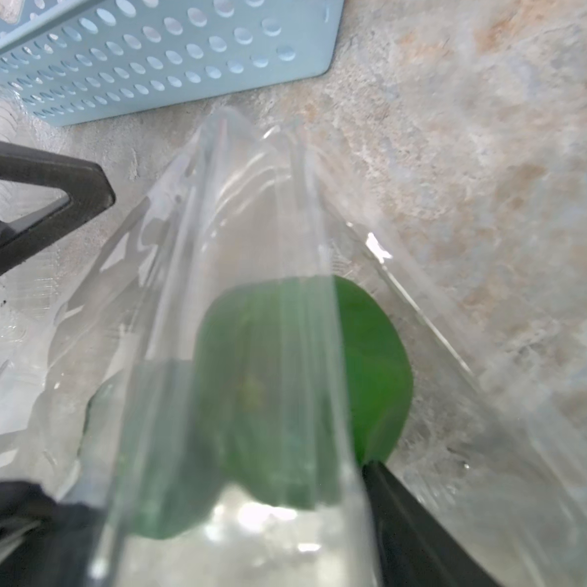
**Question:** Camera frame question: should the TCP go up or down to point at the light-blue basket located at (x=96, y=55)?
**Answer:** up

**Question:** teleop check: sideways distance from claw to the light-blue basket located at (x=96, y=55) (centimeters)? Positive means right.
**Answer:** -9.0

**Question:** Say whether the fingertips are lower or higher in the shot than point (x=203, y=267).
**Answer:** lower

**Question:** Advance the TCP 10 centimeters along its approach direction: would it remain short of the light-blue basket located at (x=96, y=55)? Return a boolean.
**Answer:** true

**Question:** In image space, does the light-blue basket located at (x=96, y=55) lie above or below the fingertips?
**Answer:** above

